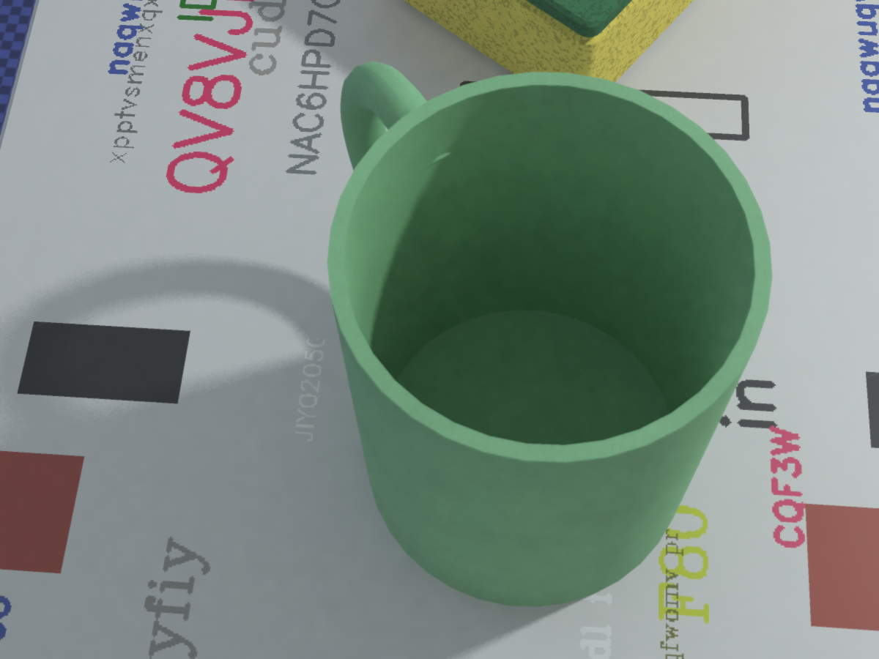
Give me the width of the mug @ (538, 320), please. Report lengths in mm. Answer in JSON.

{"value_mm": 72}

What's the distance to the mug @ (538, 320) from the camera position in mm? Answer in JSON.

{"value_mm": 333}

